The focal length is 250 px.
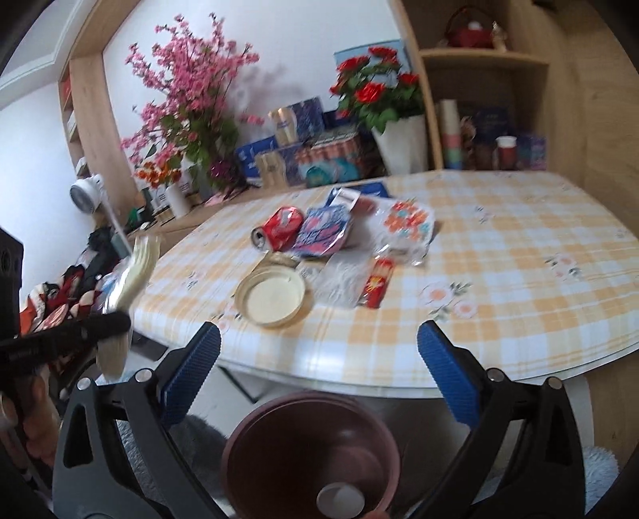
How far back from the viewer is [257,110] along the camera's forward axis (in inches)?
40.51

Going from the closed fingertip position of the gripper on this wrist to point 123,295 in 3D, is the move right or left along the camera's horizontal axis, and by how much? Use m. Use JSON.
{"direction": "left", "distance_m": 0.147}

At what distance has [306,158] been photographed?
2.405 feet

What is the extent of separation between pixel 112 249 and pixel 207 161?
3.699 feet

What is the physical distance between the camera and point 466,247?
306 millimetres

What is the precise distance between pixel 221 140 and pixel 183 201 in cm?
40.4

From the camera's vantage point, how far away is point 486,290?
23.2cm

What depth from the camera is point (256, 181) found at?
3.766ft

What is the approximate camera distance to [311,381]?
22.9 centimetres

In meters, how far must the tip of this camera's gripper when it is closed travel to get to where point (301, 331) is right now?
0.14

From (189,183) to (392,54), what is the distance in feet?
4.10

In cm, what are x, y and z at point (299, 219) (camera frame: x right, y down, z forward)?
(-3.9, -6.7, 44.9)

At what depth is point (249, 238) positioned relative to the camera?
21.10 inches

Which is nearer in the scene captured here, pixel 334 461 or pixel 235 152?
pixel 334 461

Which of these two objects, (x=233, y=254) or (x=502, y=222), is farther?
(x=233, y=254)

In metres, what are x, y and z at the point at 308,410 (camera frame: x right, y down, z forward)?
(-0.019, 0.262, 0.359)

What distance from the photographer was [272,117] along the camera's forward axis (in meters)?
0.85

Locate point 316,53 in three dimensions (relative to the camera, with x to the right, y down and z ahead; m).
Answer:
(-0.014, -0.866, 0.787)

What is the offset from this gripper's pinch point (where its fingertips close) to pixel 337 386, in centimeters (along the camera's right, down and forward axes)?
(1.6, 9.1, 8.7)

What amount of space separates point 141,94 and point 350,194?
1.84 m

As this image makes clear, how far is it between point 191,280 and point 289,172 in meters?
0.65

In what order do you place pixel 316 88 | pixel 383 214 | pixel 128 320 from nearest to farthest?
pixel 128 320 < pixel 383 214 < pixel 316 88

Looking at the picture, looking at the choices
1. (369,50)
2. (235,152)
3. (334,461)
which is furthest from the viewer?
(235,152)

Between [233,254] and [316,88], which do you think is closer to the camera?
[233,254]

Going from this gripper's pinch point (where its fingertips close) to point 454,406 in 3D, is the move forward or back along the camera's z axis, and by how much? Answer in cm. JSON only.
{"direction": "back", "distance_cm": 6.3}

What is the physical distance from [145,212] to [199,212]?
2.434 feet

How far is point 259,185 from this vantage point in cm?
115.9
